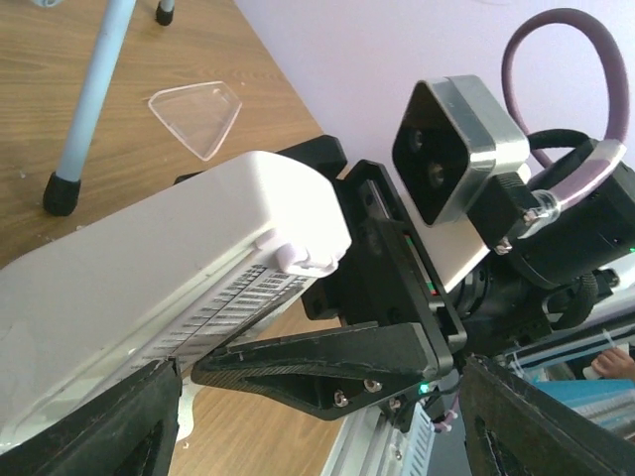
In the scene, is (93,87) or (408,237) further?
(93,87)

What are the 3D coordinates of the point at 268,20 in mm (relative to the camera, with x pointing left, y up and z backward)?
(88, 409, -712)

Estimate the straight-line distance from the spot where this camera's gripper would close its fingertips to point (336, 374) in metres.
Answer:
0.042

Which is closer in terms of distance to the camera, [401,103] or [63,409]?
[63,409]

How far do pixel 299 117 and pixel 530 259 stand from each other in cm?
51.9

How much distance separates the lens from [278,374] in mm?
150

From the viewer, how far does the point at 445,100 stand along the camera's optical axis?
128mm

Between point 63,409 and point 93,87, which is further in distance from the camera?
point 93,87

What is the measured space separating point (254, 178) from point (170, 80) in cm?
39.0

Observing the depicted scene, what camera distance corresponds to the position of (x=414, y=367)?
0.132 metres

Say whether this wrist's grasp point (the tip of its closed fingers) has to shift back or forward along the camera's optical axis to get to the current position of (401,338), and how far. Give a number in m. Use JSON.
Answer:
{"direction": "forward", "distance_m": 0.042}

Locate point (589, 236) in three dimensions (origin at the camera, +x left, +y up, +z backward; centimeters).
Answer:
(-12.7, 0.3, -17.8)

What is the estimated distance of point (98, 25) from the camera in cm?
38.2

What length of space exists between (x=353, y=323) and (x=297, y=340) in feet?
0.193

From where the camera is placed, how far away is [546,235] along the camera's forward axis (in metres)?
0.188

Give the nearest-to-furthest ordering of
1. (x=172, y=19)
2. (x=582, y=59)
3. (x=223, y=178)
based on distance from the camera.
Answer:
(x=223, y=178) < (x=172, y=19) < (x=582, y=59)

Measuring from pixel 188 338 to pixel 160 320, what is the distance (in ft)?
0.051

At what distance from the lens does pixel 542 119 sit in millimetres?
613

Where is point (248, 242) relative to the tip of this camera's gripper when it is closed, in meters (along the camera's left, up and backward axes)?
(0.018, 0.034, -0.006)

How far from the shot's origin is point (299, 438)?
12.76 inches

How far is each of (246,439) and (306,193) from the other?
0.239 meters

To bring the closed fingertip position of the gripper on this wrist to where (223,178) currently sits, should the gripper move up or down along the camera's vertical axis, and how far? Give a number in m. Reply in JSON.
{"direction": "up", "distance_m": 0.052}

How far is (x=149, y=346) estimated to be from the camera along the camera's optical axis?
0.117 m

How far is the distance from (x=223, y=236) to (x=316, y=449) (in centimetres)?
29.2

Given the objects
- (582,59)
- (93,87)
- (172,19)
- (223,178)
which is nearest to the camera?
(223,178)

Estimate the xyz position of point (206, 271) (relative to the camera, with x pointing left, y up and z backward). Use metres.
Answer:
(0.029, -0.008, -0.104)

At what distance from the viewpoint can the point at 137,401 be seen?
7.8 cm
